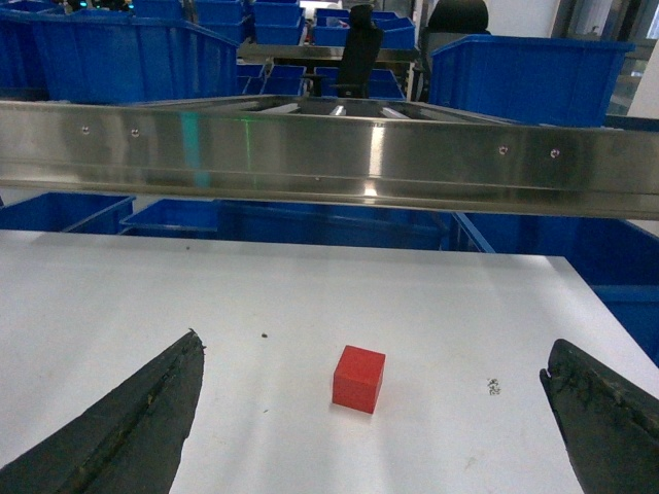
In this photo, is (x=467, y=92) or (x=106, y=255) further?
(x=467, y=92)

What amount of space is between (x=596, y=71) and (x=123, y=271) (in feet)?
3.26

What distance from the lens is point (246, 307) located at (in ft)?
1.46

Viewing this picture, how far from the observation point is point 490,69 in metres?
0.89

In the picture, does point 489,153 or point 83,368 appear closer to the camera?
point 83,368

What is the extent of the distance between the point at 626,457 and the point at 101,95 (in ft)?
3.65

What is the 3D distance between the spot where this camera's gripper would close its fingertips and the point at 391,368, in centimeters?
28.8

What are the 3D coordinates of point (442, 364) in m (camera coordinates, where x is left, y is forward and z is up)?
(-0.096, 0.383, -0.102)

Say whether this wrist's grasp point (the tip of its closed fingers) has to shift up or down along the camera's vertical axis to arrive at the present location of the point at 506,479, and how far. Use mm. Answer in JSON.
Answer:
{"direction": "down", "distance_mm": 135}

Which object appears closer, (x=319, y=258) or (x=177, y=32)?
(x=319, y=258)

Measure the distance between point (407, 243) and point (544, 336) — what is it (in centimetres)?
44.0

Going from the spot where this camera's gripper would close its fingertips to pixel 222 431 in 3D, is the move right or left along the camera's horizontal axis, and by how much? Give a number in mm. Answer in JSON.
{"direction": "left", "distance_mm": 97}

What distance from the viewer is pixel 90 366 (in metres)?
0.37

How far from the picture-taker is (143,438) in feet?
0.24

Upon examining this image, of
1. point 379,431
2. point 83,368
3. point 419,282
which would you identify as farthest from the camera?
point 419,282

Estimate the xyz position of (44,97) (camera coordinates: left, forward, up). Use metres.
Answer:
(0.667, 0.932, 0.360)

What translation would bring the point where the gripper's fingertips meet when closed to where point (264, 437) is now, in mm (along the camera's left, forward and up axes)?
(65, 209, -115)

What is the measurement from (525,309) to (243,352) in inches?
12.28

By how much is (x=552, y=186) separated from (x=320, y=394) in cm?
35.2

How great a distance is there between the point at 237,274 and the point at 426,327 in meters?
0.23

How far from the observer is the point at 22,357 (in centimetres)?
37.4

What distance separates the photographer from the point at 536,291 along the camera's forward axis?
0.50m

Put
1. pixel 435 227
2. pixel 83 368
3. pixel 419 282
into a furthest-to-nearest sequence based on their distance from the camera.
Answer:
1. pixel 435 227
2. pixel 419 282
3. pixel 83 368

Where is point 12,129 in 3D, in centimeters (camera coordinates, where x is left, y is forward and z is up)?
(37.1, 46.8, 14.4)

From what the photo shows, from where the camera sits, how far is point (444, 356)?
1.288 feet

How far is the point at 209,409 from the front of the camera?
0.33 metres

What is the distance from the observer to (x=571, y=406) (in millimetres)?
87
